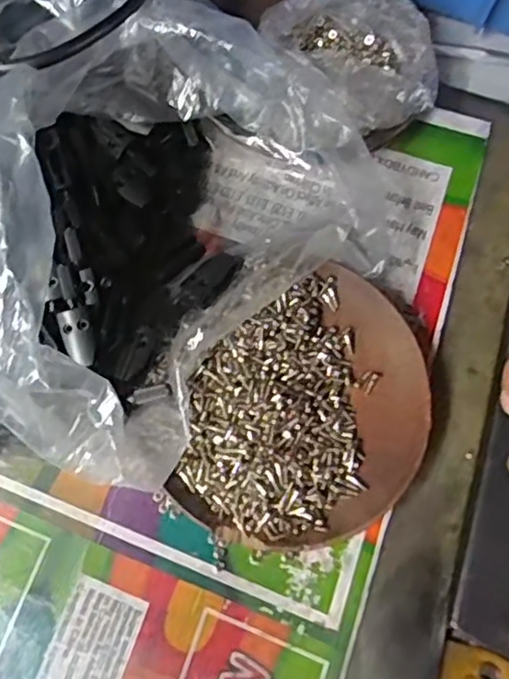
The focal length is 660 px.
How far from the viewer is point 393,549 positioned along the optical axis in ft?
0.887

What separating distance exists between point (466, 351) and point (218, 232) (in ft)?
0.394

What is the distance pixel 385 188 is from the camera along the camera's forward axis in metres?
0.316

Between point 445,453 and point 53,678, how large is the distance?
0.568 feet

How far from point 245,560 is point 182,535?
0.026 metres

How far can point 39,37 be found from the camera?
245mm

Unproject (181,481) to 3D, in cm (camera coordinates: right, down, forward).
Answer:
(-2.9, 5.4, 26.2)

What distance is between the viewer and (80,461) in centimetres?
22.8

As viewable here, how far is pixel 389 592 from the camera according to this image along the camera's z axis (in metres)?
0.266

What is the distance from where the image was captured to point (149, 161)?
0.292 m

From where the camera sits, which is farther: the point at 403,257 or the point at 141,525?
the point at 403,257

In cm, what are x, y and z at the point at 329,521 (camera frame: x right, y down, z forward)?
(2.7, 6.7, 26.1)

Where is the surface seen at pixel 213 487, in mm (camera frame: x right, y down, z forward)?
(-17, 55, 259)

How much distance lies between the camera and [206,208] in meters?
0.309

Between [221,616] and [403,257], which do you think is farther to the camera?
[403,257]

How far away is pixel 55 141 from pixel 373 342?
16.4 centimetres

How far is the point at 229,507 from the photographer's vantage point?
0.845 ft

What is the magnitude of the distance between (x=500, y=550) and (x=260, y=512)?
3.55 inches

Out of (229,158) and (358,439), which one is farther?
(229,158)

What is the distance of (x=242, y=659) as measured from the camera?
258 millimetres

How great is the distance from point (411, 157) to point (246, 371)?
0.456 ft
